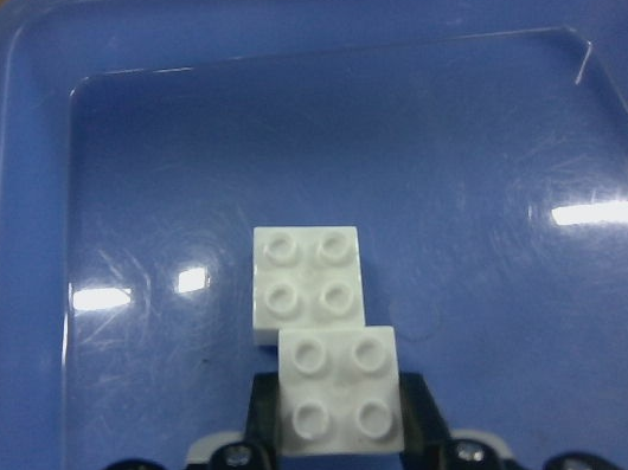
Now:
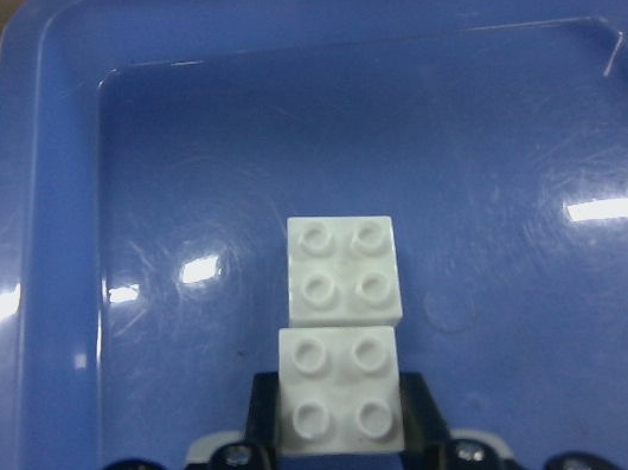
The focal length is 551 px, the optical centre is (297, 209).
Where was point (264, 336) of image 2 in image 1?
[230, 344]
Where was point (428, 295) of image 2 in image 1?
[393, 303]
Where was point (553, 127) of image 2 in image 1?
[521, 136]
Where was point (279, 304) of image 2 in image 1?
[245, 312]
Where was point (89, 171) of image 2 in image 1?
[59, 179]
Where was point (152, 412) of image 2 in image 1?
[116, 420]
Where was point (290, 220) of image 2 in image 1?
[257, 230]
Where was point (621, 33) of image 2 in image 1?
[590, 43]
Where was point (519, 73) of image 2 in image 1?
[489, 83]
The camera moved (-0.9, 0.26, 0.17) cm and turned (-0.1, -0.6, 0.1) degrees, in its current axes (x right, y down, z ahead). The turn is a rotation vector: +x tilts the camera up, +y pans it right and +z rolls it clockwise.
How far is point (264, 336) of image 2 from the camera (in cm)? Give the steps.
In image 1: (230, 344)
Lens distortion: small
Without the rotation = (230, 344) rotated by (0.1, 0.6, -0.1) degrees = (236, 343)
Shift in x = 236 − 264 = -28 px
Pixels from centre = 236 − 297 = -61 px
Depth = (focal length × move right − pixels from centre × move ahead) ÷ shift = (551 × (-0.9) − (-61) × 0.17) ÷ (-28) = (-495.9 − (-10.37)) ÷ (-28) = -485.53 ÷ (-28) = 17.3 cm
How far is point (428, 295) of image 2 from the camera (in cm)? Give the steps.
In image 1: (393, 303)
Lens distortion: small
Without the rotation = (393, 303) rotated by (0.1, 0.6, -0.1) degrees = (399, 302)
Shift in x = 399 − 428 = -29 px
Pixels from centre = 399 − 297 = 102 px
Depth = (focal length × move right − pixels from centre × move ahead) ÷ shift = (551 × (-0.9) − 102 × 0.17) ÷ (-29) = (-495.9 − 17.34) ÷ (-29) = -513.24 ÷ (-29) = 17.7 cm
